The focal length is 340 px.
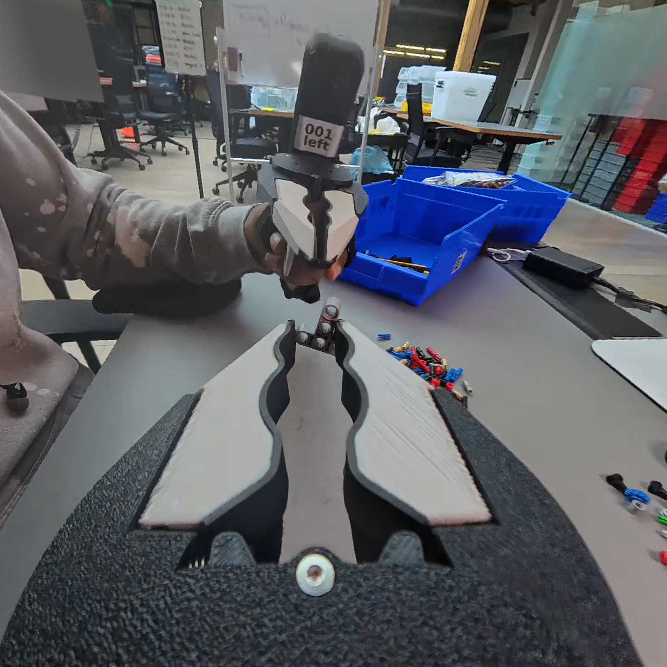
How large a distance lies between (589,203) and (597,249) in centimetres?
219.5

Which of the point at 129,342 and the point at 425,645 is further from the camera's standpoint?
the point at 129,342

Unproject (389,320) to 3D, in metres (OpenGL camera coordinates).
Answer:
(0.071, 0.015, -0.446)

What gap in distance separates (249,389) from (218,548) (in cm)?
4.4

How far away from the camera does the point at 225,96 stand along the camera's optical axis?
2184 mm

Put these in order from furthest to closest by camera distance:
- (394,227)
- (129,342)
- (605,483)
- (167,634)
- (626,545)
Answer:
(394,227)
(129,342)
(605,483)
(626,545)
(167,634)

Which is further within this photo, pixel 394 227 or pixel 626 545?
pixel 394 227

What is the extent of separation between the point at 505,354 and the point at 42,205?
52.6cm

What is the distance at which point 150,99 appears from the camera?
469.4 cm

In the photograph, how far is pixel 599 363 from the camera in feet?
1.338

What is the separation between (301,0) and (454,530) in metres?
2.730

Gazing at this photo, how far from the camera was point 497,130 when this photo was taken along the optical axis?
299.9 centimetres

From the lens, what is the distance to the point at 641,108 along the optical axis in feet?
13.368

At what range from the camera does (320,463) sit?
10.09 inches

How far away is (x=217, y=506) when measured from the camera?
0.062m

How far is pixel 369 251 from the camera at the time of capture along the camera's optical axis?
64.3 centimetres

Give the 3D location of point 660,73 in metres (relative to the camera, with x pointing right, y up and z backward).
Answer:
(3.389, 2.675, -3.900)

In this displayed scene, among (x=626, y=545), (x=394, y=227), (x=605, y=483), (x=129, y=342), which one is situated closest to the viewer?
(x=626, y=545)

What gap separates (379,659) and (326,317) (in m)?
0.112

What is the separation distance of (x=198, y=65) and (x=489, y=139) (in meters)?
2.535

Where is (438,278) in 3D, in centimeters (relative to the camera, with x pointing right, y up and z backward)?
(14.3, 7.3, -48.3)

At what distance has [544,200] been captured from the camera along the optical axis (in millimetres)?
710
